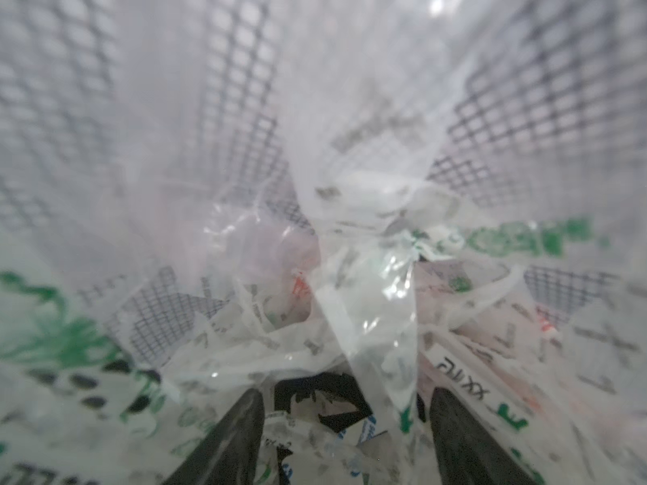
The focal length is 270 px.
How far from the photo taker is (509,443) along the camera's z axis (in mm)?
78

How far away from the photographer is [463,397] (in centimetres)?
8.4

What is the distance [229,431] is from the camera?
7.3 centimetres

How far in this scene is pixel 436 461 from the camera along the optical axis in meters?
0.093

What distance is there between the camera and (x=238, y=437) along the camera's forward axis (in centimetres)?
7.5

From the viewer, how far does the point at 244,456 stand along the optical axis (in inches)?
3.14
